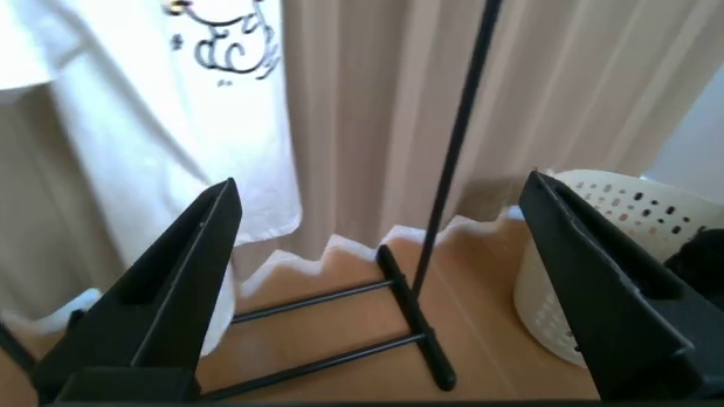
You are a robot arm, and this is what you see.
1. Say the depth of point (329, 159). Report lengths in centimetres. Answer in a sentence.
Relative to the camera, point (329, 159) sits at a depth of 93.7 cm.
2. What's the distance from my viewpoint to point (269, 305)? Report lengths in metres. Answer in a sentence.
Point (269, 305) lies at roughly 0.989 m from the camera.
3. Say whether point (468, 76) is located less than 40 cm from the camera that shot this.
nope
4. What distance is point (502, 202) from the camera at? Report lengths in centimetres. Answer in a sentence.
From the viewpoint of this photo, point (502, 202) is 120.5 cm away.
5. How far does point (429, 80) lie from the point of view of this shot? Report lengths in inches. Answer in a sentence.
Along the camera's viewing axis, point (429, 80) is 35.1 in out.
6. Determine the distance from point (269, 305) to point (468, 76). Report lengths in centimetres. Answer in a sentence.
Taking depth into account, point (269, 305) and point (468, 76) are 73.1 cm apart.
